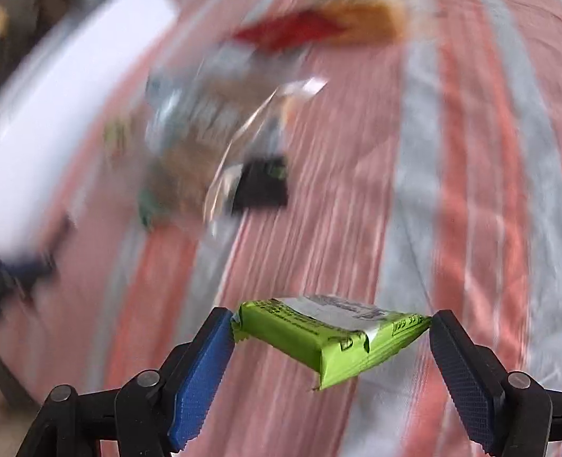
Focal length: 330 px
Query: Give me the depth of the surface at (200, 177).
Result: 194 mm
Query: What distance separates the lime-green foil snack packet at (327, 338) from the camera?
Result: 90 mm
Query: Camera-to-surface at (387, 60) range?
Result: 229 mm
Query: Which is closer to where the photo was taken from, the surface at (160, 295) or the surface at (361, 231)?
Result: the surface at (361, 231)
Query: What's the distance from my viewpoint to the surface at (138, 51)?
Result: 386 mm
